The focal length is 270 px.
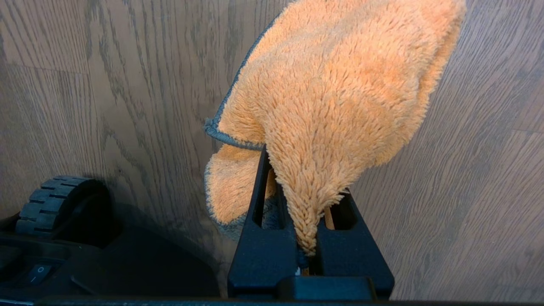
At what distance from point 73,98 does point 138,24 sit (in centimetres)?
16.5

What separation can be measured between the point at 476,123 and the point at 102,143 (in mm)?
589

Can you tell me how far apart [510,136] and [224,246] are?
0.509 meters

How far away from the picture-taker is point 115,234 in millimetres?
511

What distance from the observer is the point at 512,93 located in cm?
37.3

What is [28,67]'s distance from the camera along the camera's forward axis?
15.95 inches

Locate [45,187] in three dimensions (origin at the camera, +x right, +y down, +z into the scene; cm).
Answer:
(-33.7, 4.9, 39.7)

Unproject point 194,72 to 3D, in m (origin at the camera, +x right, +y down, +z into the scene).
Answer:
(-0.115, -0.118, 0.395)

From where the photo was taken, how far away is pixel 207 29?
369mm

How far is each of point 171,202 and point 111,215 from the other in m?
0.119

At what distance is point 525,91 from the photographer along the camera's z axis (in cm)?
37.1

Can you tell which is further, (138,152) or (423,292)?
(423,292)

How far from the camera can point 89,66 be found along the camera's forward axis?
40.0cm

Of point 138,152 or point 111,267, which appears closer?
point 111,267

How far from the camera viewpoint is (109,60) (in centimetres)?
39.6

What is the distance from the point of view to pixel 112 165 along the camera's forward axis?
47.1cm

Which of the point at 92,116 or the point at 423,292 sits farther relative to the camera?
the point at 423,292
